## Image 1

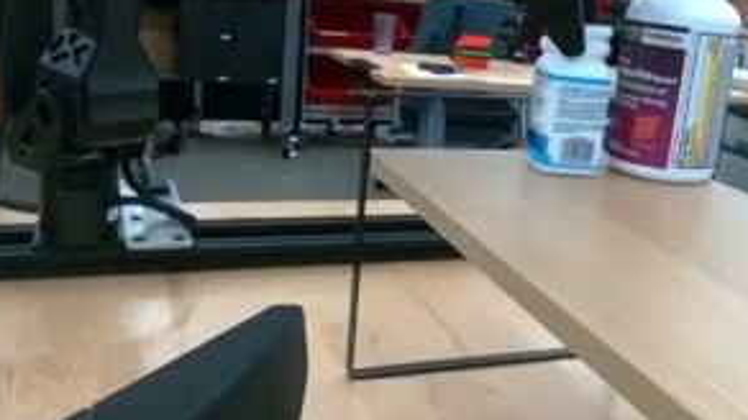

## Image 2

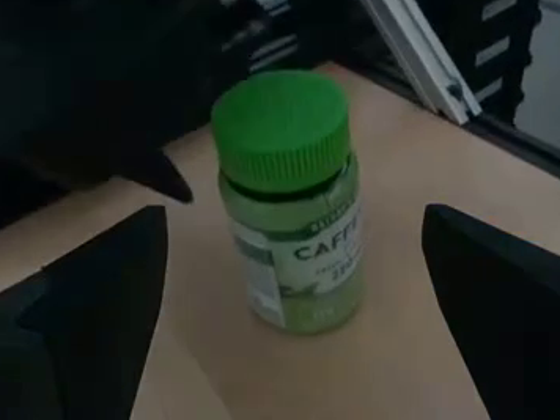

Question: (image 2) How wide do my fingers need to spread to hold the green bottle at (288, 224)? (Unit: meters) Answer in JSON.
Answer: {"value_m": 0.043}

